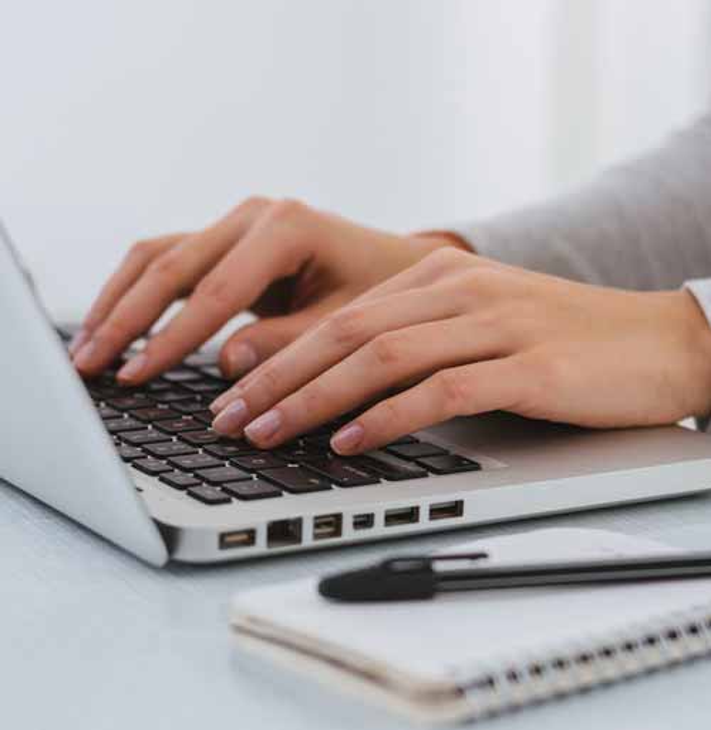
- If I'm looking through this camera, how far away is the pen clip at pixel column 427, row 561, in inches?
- 20 inches from the camera.
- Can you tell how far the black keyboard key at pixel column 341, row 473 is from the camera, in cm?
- About 63 centimetres.
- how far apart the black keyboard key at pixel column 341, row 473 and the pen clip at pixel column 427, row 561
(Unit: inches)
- That's roughly 5 inches.
